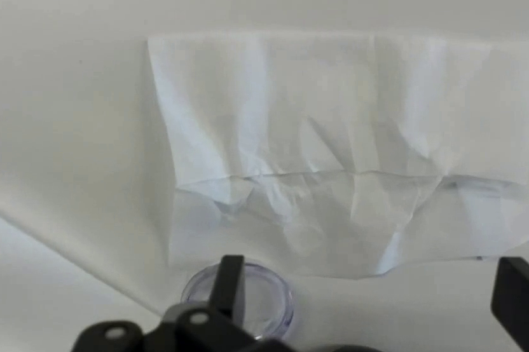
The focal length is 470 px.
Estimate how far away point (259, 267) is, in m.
0.314
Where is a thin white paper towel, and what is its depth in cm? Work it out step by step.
Location: (343, 131)
Endpoints: (348, 33), (348, 277)
Size in the image = 277 − 33 = 244 px
Physical size ≈ 15.9 cm
Depth = focal length × physical size ÷ size in the image = 470 × 15.9 ÷ 244 = 30.6 cm
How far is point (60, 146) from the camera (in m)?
0.269
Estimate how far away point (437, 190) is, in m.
0.302
